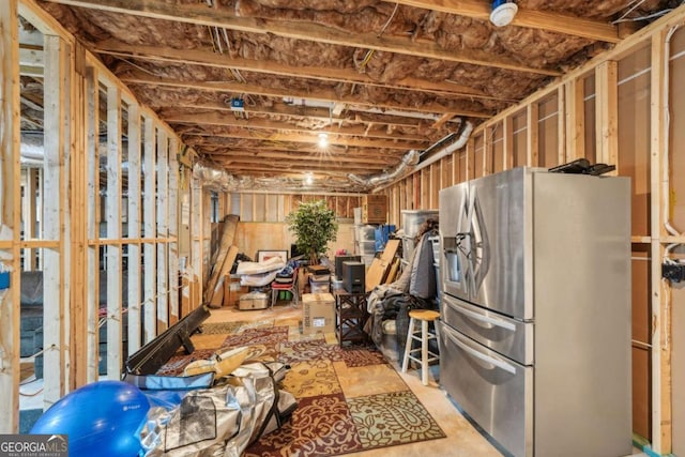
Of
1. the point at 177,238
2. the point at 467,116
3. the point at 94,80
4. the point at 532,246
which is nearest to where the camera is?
the point at 532,246

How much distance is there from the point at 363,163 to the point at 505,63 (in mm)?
3314

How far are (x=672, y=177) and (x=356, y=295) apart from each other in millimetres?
2868

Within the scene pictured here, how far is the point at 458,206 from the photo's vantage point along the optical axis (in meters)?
2.19

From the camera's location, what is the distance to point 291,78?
101 inches

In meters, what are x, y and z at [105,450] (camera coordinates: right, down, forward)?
(-1.24, 1.16, 1.44)

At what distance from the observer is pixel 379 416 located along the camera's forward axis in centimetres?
218

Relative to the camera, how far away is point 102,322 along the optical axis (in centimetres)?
245

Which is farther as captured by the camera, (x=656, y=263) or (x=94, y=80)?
(x=94, y=80)

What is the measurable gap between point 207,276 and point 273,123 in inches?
141

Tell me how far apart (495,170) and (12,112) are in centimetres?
392

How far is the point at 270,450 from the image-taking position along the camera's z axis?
1.86m

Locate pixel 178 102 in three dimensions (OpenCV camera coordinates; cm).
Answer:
(-170, -130, 285)

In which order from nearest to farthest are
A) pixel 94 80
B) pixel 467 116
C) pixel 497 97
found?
pixel 94 80
pixel 497 97
pixel 467 116

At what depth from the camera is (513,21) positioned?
1735 millimetres

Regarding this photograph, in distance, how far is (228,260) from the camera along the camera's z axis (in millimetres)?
5996

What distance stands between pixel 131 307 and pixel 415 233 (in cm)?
339

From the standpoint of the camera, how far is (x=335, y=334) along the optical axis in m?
3.94

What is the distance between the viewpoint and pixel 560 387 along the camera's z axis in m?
1.67

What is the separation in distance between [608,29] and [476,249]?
5.59 feet

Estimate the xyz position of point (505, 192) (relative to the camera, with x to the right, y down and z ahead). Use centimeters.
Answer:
(104, -23, 175)

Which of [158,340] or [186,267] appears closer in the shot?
[158,340]
